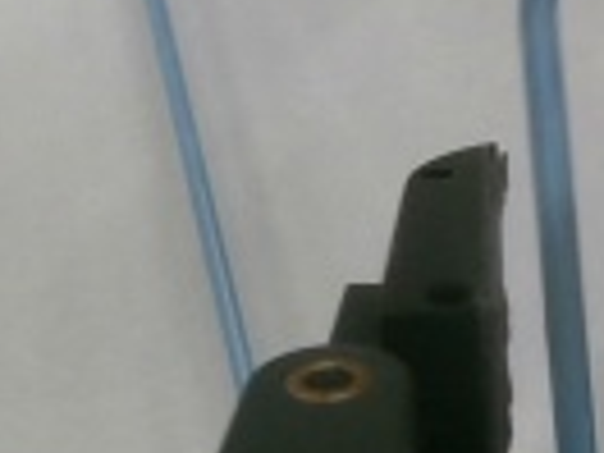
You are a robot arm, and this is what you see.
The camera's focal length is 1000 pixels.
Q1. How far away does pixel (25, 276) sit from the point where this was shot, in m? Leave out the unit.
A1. 0.217

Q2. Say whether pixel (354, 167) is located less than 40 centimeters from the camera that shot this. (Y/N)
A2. Y.

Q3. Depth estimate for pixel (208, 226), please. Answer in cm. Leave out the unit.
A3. 22.4

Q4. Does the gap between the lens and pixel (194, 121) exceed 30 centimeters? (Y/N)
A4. N.

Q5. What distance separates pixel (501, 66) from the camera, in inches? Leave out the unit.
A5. 9.8

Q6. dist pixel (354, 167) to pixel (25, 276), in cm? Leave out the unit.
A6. 7.3

